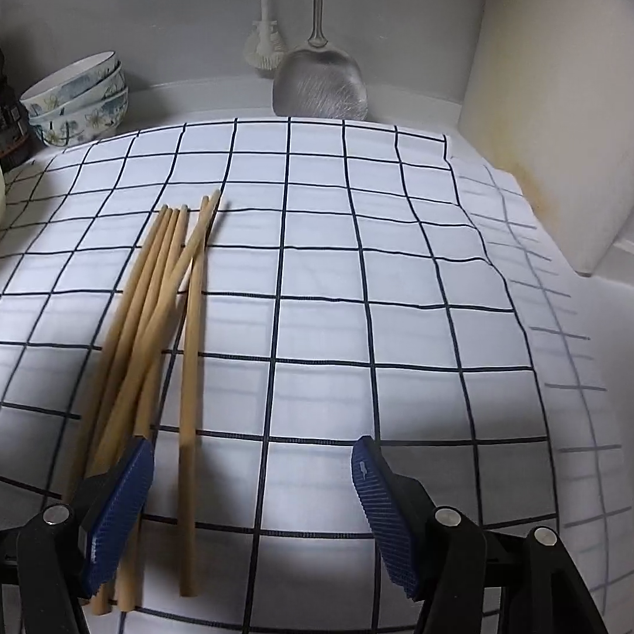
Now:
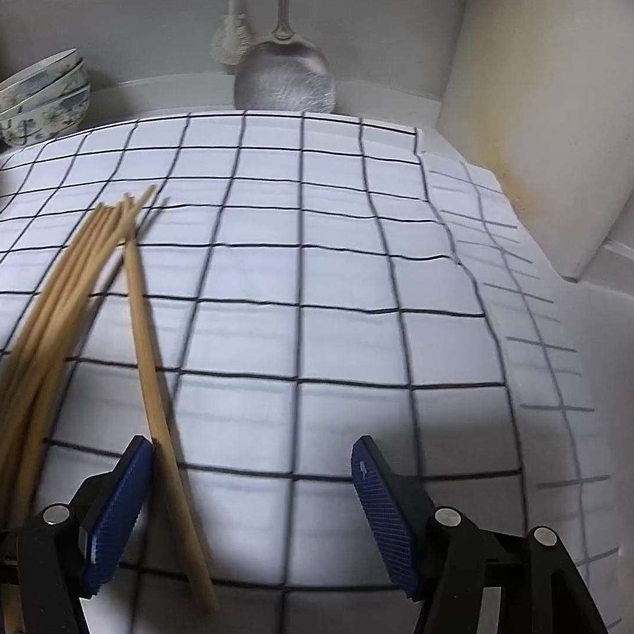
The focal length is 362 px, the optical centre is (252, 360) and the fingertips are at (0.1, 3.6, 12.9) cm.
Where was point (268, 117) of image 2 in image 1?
[312, 124]
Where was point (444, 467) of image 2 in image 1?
[488, 434]
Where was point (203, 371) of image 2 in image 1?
[288, 359]
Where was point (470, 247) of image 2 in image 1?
[498, 248]
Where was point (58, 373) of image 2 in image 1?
[159, 365]
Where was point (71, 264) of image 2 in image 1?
[150, 264]
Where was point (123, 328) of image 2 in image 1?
[212, 323]
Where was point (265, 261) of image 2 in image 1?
[331, 263]
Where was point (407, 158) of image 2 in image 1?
[438, 164]
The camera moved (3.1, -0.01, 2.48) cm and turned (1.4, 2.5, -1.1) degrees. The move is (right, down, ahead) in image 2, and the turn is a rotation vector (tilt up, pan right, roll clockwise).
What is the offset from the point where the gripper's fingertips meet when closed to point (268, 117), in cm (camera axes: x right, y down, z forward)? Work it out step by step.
Same point in image 1: (312, 124)
Lens distortion: too large to triangulate
Depth: about 24.2 cm
Right of the camera: about 1.3 cm
Down from the camera: about -19.5 cm
From the fingertips = (right, down, depth) - fingertips = (1.3, -19.5, 24.2) - (0.1, 3.6, 12.9) = (1.2, -23.1, 11.3) cm
Between the fingers? no
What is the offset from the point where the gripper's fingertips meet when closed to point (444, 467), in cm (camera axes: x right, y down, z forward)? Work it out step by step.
Same point in image 1: (488, 434)
Lens distortion: too large to triangulate
Depth: about 11.7 cm
Right of the camera: about 7.2 cm
Down from the camera: about 4.0 cm
From the fingertips = (right, down, depth) - fingertips = (7.2, 4.0, 11.7) - (0.1, 3.6, 12.9) = (7.1, 0.4, -1.2) cm
Between the fingers? no
